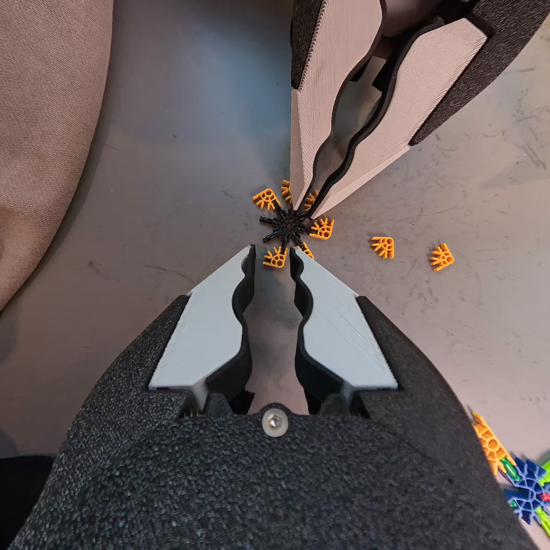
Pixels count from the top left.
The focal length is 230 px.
Operator: Need the camera-distance difference: the blue hub @ column 529, row 488 minus the spot at column 205, row 392. Answer in m. Number only.
Robot: 0.085
Operator: depth check: the black snowflake-shaped connector @ column 286, row 224 beyond the spot at column 506, row 541?
Robot: Yes.
Operator: Range to the spot at column 305, row 438 in m? Number only.
Robot: 0.049
Operator: How far is the spot at column 497, row 127 from me, looking through this camera in m? Number only.
Robot: 0.169
Operator: Please tell me the depth of the spot at column 257, row 216 as seen from the camera. Answer in m. Number only.
Robot: 0.163
Operator: How far off is the spot at column 128, row 296 from whoever took this picture in m? Number only.
Robot: 0.159
Operator: Estimate, in the real 3D scene, the distance from the blue hub @ column 529, row 488 to the spot at column 506, row 541. Answer in m. Number only.
Robot: 0.188
Operator: Checking: how far is the spot at column 507, row 123 from my camera right now in m? Number only.
Robot: 0.169
